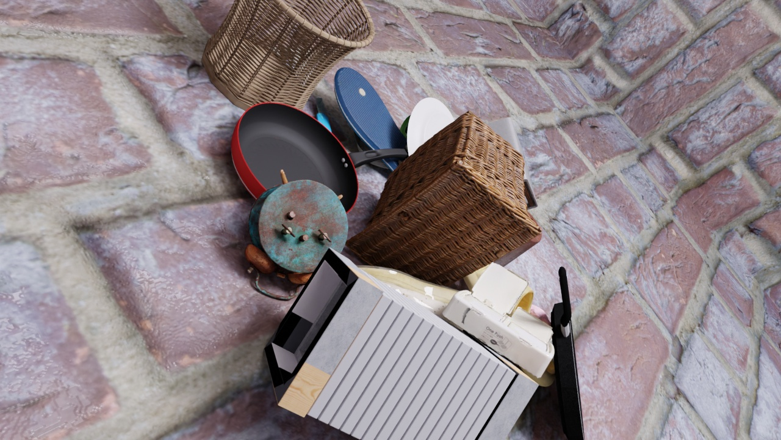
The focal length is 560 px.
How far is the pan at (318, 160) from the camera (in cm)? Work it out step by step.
Opposite edges: (230, 145), (403, 155)
Physical size across the view ≈ 27.7 cm
Apparent size = √((403 − 230)² + (155 − 145)²) = 173 px
Depth = focal length × physical size ÷ apparent size = 560 × 27.7 ÷ 173 = 89.7 cm
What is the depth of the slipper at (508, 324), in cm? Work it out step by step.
Opposite edges: (449, 303), (552, 377)
Physical size across the view ≈ 21.0 cm
Apparent size = √((552 − 449)² + (377 − 303)²) = 127 px
Depth = focal length × physical size ÷ apparent size = 560 × 21.0 ÷ 127 = 92.6 cm
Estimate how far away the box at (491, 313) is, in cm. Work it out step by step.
Opposite edges: (454, 294), (553, 358)
Physical size across the view ≈ 15.8 cm
Apparent size = √((553 − 454)² + (358 − 294)²) = 118 px
Depth = focal length × physical size ÷ apparent size = 560 × 15.8 ÷ 118 = 75.0 cm
